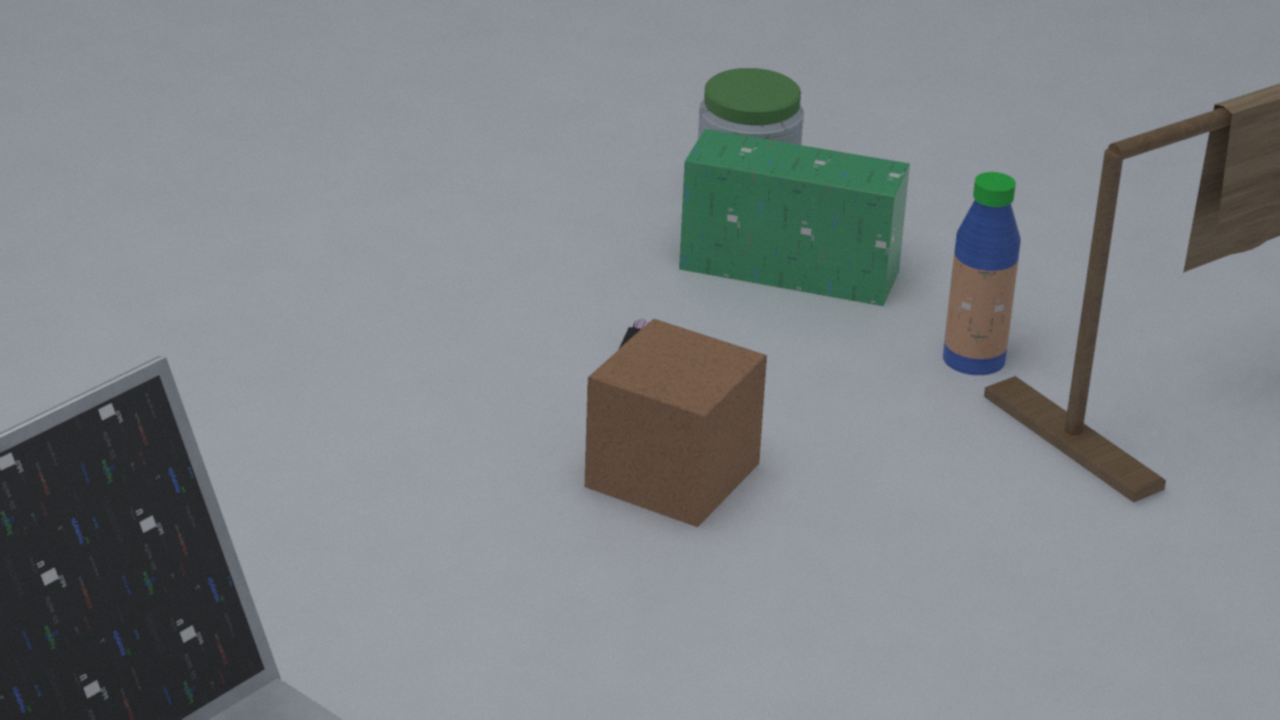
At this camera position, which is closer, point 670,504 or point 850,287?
point 670,504

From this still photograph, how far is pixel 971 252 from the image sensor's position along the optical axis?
6.433ft

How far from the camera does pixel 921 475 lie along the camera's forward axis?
1.897m

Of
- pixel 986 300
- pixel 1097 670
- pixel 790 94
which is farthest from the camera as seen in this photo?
pixel 790 94

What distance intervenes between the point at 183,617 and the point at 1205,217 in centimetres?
79.0

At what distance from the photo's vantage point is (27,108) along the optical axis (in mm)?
2326

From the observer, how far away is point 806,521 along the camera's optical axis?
184.4 cm

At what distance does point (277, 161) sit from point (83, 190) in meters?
0.164

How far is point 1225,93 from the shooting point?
2.435 meters

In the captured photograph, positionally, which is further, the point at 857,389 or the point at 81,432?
the point at 857,389

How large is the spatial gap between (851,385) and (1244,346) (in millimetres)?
316

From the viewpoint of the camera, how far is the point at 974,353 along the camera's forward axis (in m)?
2.002

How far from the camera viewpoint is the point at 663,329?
187.5 cm

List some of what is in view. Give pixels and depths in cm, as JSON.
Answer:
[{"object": "bottle", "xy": [983, 279], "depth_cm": 196.8}]

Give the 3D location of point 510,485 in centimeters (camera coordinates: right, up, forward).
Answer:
(-9.0, -8.7, 186.8)

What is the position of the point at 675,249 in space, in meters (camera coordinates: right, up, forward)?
(0.029, 0.089, 2.157)

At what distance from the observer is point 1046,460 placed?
191.9 cm

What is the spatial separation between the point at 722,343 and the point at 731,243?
25.4 centimetres
